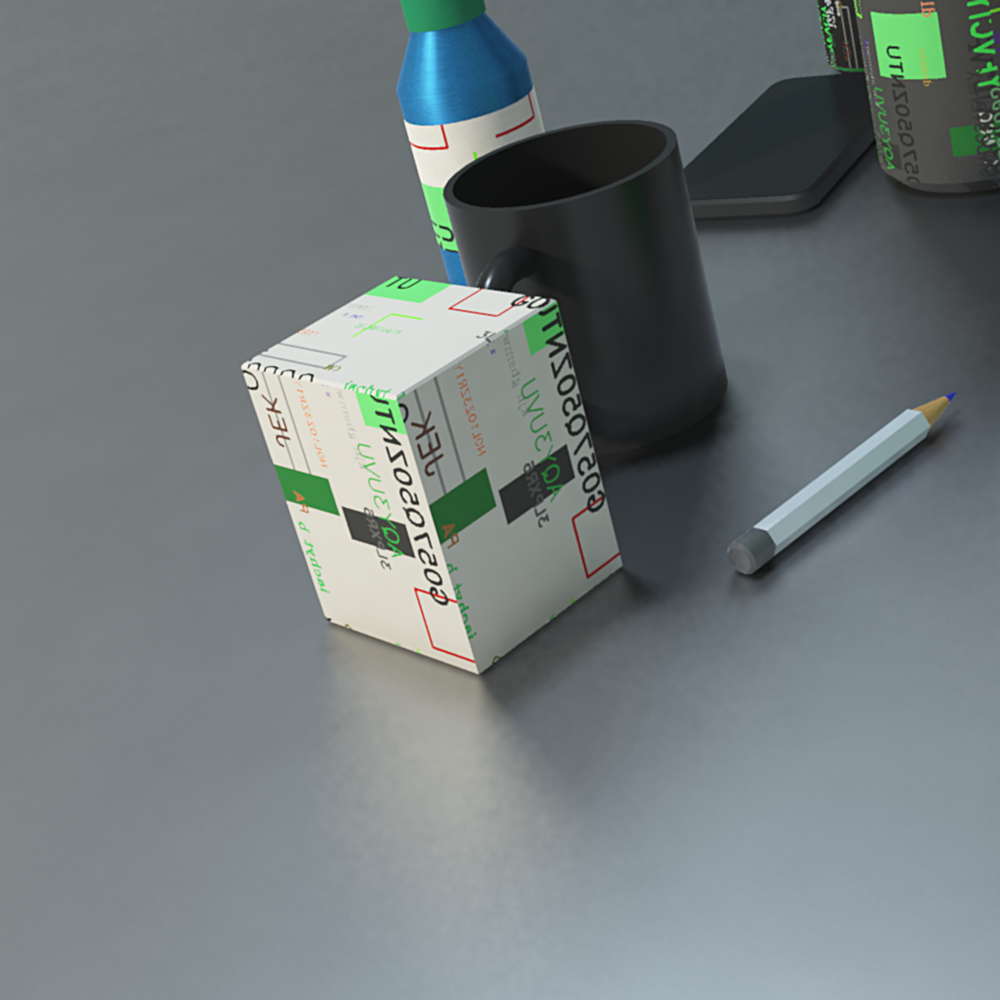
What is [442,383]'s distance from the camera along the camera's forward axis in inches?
18.29

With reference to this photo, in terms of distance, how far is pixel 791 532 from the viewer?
1.662ft

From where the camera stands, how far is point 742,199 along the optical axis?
73.0 centimetres

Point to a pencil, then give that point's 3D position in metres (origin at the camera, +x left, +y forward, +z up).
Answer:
[834, 487], at (-0.090, 0.518, 0.003)

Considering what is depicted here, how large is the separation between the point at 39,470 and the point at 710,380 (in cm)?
24.9

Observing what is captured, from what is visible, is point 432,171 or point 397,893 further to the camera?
point 432,171

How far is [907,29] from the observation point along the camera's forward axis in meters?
0.675

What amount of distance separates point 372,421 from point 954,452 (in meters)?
0.171

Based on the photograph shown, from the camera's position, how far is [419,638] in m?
0.503

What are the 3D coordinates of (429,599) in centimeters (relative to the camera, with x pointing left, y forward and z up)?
(1.8, 49.0, -2.5)

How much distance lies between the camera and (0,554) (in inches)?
24.79

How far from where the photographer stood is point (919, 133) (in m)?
0.694

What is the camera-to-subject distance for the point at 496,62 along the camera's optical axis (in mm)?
702

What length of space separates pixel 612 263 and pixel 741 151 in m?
0.241

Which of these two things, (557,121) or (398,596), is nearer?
(398,596)

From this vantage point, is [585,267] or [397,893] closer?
[397,893]

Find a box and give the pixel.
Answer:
(437, 466)

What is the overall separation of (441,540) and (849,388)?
6.69 inches

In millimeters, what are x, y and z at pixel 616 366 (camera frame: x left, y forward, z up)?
(-35, 572, 40)
